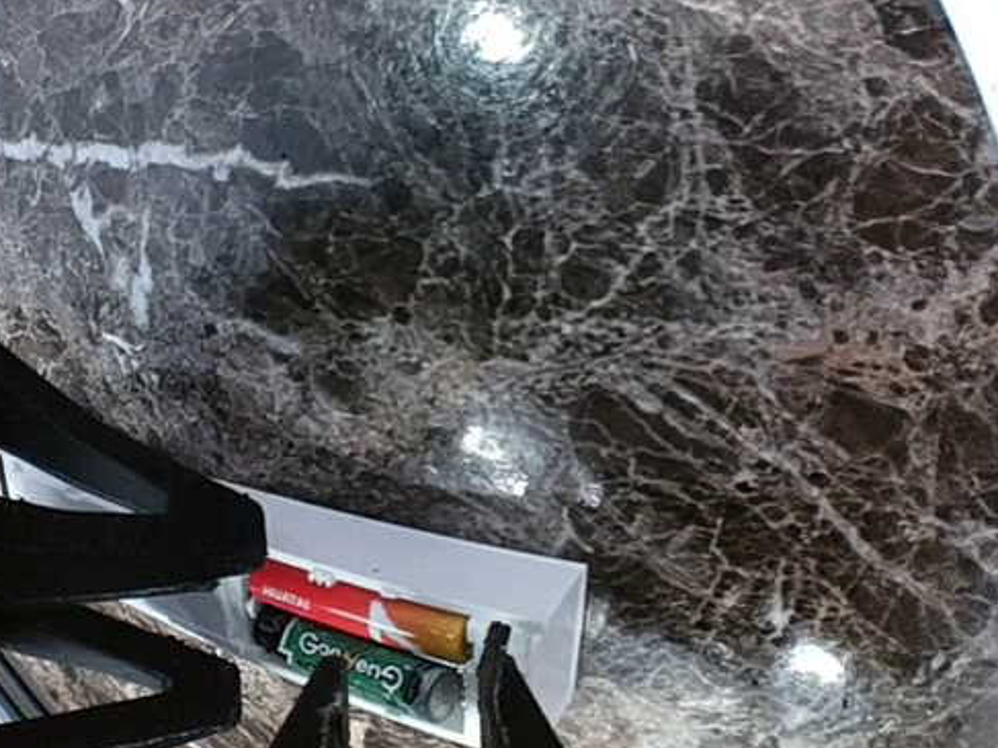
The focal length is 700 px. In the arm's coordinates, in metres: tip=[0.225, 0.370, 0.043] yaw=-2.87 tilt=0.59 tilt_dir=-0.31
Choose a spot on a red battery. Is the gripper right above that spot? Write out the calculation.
Red battery: at (400, 624)
Where the gripper would land: (436, 659)
Offset right in the image ≈ -0.006 m
Offset up in the image ≈ 0.005 m
Image right, in the arm's axes = (cos(yaw), sin(yaw)) = (cos(-2.87), sin(-2.87)) = (-0.963, -0.268)
Image up, in the arm's axes = (-sin(yaw), cos(yaw)) = (0.268, -0.963)
Move = offset right × image right + offset up × image up = -0.006 × (-0.963, -0.268) + 0.005 × (0.268, -0.963) = (0.007, -0.003) m
Goal = tip + move = (0.225, 0.370) + (0.007, -0.003) = (0.232, 0.367) m
Length of the move = √(0.007² + (-0.003)²) = 0.008 m
Lined up (within 0.02 m)? 0.008 < 0.02, so yes
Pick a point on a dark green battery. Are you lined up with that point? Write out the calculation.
Dark green battery: at (396, 679)
Where the gripper would land: (436, 659)
Offset right in the image ≈ -0.005 m
Offset up in the image ≈ -0.005 m
Image right, in the arm's axes = (cos(yaw), sin(yaw)) = (cos(-2.87), sin(-2.87)) = (-0.963, -0.268)
Image up, in the arm's axes = (-sin(yaw), cos(yaw)) = (0.268, -0.963)
Move = offset right × image right + offset up × image up = -0.005 × (-0.963, -0.268) + (-0.005) × (0.268, -0.963) = (0.003, 0.006) m
Goal = tip + move = (0.225, 0.370) + (0.003, 0.006) = (0.228, 0.376) m
Length of the move = √(0.003² + 0.006²) = 0.007 m
Lined up (within 0.02 m)? 0.007 < 0.02, so yes
